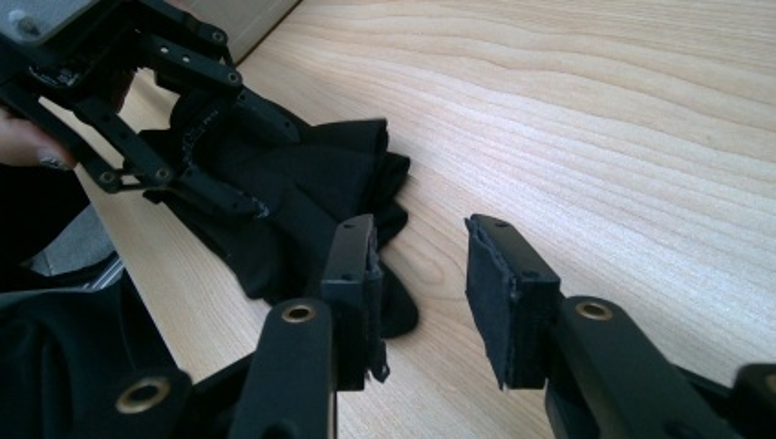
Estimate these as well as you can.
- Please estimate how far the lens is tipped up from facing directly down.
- 37 degrees
